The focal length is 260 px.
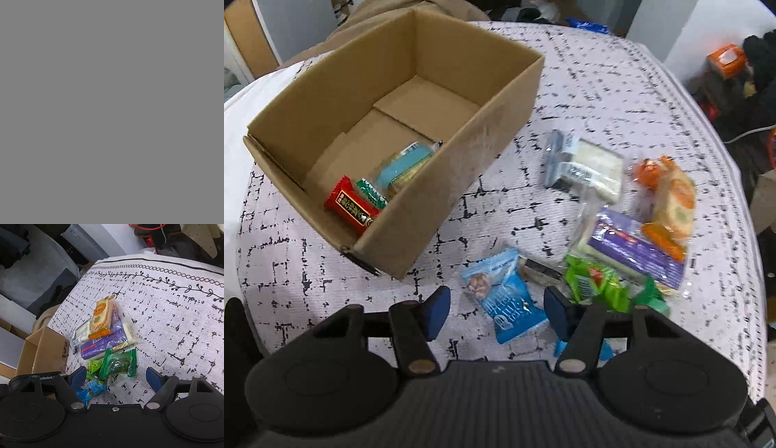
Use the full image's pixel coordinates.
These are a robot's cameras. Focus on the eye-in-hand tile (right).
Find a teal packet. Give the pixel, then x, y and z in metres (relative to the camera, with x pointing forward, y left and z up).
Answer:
(405, 167), at (0.185, 0.071, 0.047)

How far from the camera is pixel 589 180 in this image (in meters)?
0.20

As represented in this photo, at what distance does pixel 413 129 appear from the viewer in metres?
0.22

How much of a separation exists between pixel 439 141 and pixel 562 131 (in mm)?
114

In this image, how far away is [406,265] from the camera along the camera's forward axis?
0.564 feet

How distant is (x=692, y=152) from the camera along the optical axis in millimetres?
252

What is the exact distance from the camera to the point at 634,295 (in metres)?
0.18

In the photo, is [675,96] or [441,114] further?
[675,96]

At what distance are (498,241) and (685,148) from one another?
27.5cm

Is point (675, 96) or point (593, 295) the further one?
point (675, 96)

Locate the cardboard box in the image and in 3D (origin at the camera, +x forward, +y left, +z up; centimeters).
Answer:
[390, 137], at (21.9, 10.2, 8.7)

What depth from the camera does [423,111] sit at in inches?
9.13

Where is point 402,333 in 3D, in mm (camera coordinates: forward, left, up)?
(73, 30, -33)

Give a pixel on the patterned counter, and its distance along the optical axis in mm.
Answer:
[621,86], 288 mm

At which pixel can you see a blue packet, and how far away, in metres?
[506,303], 0.165 metres

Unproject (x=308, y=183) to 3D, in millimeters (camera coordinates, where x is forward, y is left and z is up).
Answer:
(193, 180, 43)

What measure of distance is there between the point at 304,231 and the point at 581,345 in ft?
0.77

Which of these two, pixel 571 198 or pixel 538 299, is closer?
pixel 538 299

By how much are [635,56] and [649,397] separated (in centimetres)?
48.3

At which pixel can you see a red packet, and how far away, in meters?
(350, 207), 0.176 meters

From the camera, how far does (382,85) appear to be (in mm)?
218

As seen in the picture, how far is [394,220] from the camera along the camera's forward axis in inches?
4.67

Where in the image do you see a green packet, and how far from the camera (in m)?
(373,195), 0.186 m
